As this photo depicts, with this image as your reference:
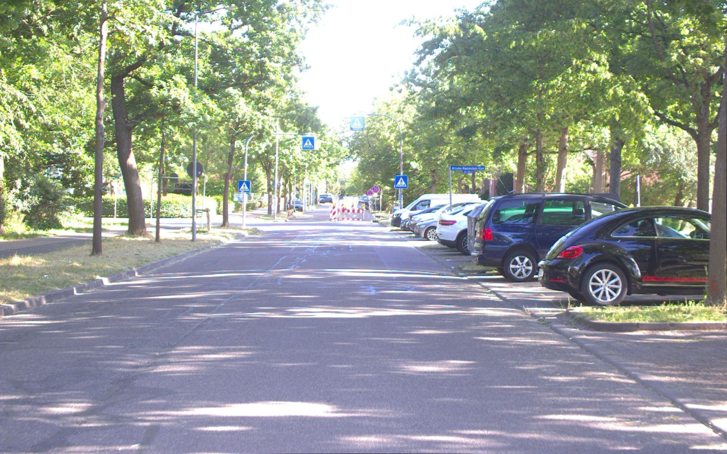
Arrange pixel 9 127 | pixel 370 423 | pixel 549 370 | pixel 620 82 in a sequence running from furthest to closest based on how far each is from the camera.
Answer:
pixel 9 127 → pixel 620 82 → pixel 549 370 → pixel 370 423

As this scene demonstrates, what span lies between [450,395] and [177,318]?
296 inches

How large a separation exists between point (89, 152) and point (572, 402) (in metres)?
54.0

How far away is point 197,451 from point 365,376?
3.70 m

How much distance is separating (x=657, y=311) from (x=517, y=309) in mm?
2328

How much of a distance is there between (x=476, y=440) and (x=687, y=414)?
6.56 feet

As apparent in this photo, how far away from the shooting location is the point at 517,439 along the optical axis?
8.39 metres

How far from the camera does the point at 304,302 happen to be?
19661mm

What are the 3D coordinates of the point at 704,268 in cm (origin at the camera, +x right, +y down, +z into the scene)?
(499, 66, 1884)

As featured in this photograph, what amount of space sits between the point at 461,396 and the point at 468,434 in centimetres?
169

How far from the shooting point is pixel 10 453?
26.6ft

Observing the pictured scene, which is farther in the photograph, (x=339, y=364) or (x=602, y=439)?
(x=339, y=364)

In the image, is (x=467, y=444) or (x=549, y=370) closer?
(x=467, y=444)

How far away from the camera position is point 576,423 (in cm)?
904

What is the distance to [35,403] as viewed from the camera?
10007 mm

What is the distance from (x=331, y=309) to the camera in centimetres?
1843

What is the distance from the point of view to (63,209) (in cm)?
5962

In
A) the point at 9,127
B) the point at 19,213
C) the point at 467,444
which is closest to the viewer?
the point at 467,444

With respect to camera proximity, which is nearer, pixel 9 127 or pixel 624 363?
pixel 624 363

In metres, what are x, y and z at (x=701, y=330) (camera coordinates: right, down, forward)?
(4.00, 1.26, 15.22)

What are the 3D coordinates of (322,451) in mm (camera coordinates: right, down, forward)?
(-238, 1404, 7996)

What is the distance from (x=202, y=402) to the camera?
9.92m

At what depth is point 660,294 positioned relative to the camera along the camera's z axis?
62.2 feet
